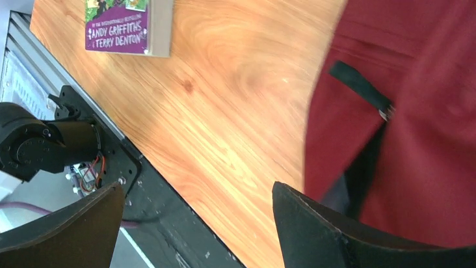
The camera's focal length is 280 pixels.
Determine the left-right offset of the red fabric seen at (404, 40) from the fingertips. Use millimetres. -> 140 millimetres right
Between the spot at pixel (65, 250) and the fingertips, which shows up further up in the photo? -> The fingertips
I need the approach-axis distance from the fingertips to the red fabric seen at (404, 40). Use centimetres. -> About 9.1 centimetres
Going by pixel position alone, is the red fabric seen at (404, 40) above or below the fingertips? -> Above
